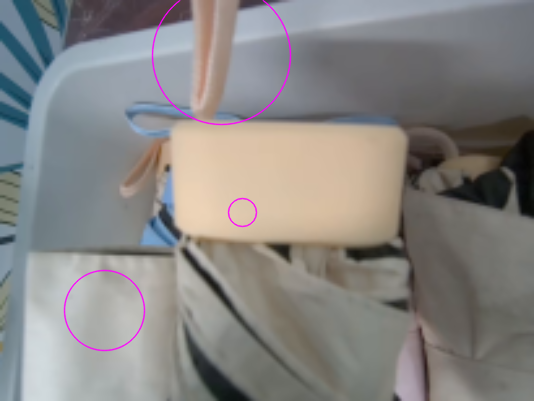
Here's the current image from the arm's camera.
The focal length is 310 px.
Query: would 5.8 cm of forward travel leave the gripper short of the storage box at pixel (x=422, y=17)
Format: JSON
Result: {"estimate": false}
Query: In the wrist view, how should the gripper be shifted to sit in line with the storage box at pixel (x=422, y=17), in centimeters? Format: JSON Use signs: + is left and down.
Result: {"left_cm": -4.1, "down_cm": -9.6}
